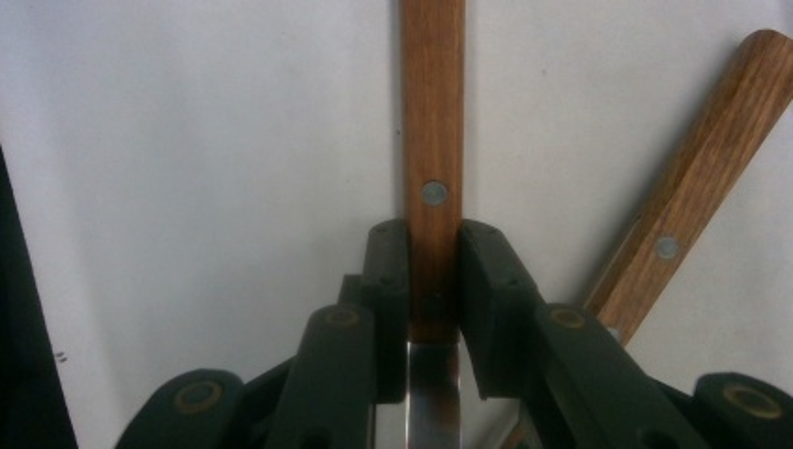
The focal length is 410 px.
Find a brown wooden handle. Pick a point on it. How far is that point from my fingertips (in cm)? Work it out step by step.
Where the fingertips would meet: pixel (428, 248), depth: about 11.2 cm
Brown wooden handle: pixel (747, 103), depth: about 10.0 cm
Ahead = object depth - fingertip depth = 10.0 - 11.2 = -1.2 cm
Right of the fingertips: about 7.8 cm
Down from the fingertips: about -3.6 cm
Straight-line distance = sqrt(ahead^2 + right^2 + down^2) = sqrt((-1.2)^2 + 7.8^2 + (-3.6)^2) = 8.7 cm
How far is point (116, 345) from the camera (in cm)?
11.0
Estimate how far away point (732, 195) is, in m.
0.112
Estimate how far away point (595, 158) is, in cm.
11.0
